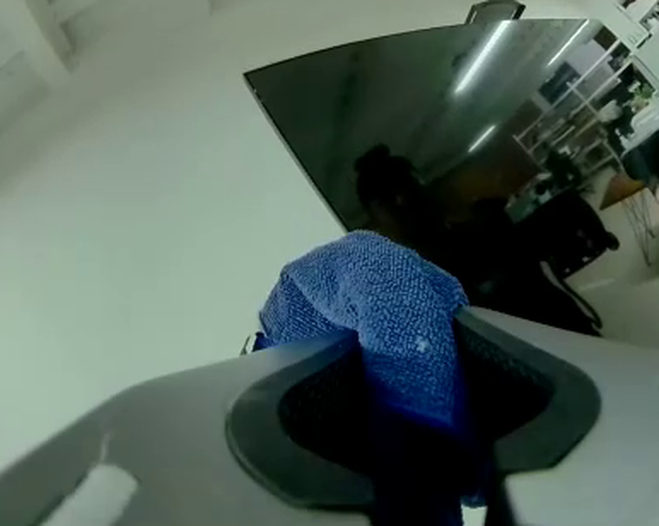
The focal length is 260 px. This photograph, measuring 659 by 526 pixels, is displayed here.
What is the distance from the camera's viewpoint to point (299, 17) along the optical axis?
770 mm

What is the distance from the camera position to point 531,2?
87.9cm

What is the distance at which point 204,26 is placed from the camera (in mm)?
755

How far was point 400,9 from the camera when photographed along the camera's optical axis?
31.32 inches

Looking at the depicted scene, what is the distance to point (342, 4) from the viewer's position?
0.792 metres

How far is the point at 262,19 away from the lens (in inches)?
30.15

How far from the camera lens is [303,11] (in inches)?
30.61

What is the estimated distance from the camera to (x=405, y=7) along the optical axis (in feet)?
2.625

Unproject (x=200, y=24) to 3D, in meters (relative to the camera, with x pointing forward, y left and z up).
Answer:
(0.756, 0.601, 0.882)

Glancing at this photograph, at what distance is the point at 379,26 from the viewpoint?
0.773 m
